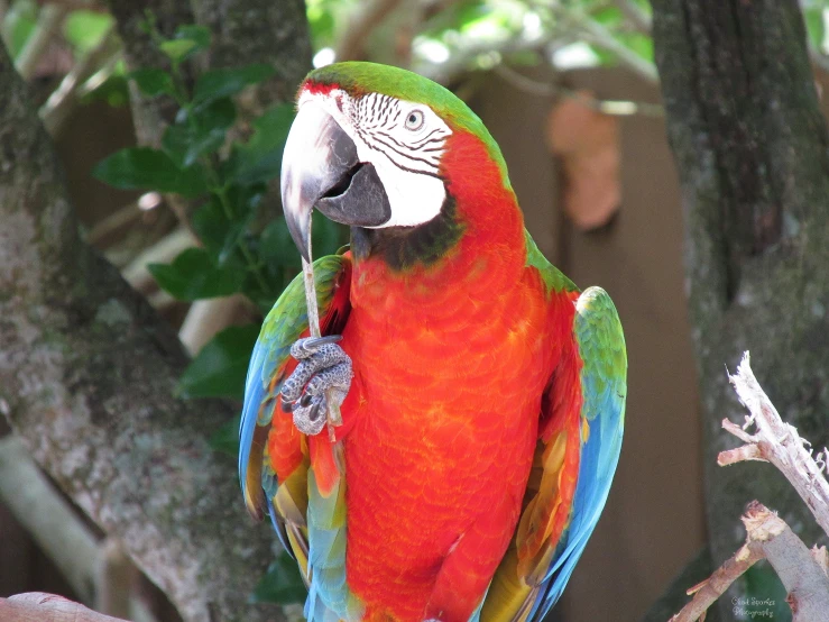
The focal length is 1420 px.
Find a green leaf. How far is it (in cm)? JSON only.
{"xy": [149, 172], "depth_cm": 98.8}
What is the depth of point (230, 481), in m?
1.016
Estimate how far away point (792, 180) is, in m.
0.971
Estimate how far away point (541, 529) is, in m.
0.899
